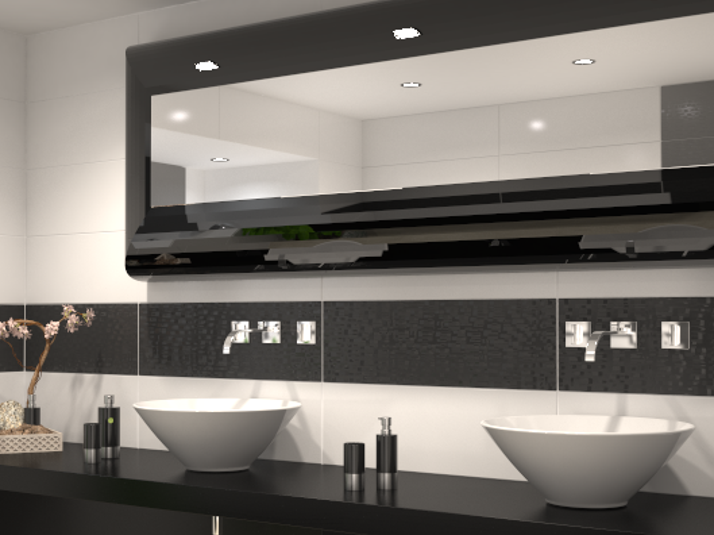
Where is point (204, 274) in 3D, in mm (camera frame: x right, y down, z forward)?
(-545, 27, 4246)

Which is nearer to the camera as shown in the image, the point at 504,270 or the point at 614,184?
the point at 614,184

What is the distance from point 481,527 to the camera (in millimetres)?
3016

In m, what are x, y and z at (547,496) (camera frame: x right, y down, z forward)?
(0.50, 0.61, 3.18)

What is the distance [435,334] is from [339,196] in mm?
541

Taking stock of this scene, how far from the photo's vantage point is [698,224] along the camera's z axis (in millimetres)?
3194

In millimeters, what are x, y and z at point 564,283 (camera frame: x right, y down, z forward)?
(621, 47, 3627)

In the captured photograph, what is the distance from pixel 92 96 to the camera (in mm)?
4738

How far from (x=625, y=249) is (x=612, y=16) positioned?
63cm

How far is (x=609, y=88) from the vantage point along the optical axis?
330 cm

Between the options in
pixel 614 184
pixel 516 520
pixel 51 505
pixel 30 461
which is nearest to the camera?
pixel 516 520

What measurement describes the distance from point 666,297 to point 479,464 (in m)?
0.78

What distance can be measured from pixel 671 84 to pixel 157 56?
74.0 inches

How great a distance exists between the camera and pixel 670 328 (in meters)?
3.40

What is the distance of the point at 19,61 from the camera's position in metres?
4.92

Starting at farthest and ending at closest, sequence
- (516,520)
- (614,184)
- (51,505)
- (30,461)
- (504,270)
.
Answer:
(51,505)
(30,461)
(504,270)
(614,184)
(516,520)

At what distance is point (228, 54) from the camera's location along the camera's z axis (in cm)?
405

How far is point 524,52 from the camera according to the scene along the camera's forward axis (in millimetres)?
3440

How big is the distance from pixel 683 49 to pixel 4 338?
2.93m

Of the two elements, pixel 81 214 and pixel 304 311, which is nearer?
pixel 304 311

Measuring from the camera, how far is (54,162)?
15.9 ft

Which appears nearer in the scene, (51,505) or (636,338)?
(636,338)

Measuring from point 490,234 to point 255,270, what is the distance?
941 millimetres
